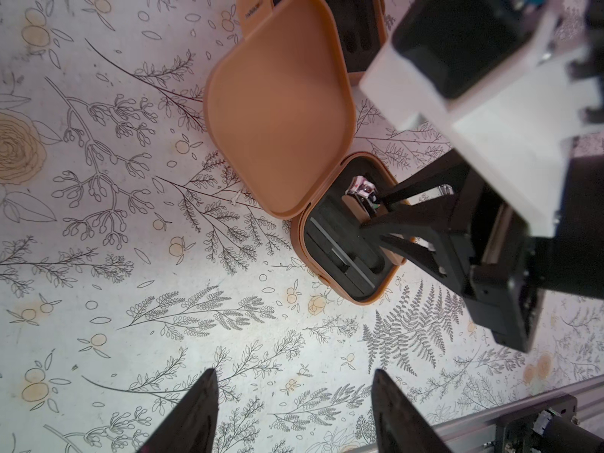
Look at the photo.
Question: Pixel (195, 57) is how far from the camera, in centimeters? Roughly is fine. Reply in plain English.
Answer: Seen from the camera, pixel (195, 57) lies at a depth of 18 centimeters.

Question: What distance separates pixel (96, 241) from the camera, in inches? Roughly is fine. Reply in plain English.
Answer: From the viewpoint of this photo, pixel (96, 241) is 6 inches away.

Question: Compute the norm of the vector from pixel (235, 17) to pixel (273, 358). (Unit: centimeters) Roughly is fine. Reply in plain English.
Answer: Pixel (235, 17) and pixel (273, 358) sit about 25 centimeters from each other.

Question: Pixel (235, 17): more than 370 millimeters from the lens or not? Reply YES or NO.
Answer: NO.

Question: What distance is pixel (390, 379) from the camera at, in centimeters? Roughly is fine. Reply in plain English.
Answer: From where the picture was taken, pixel (390, 379) is about 9 centimeters away.

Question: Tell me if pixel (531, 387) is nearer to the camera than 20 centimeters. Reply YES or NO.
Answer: NO.

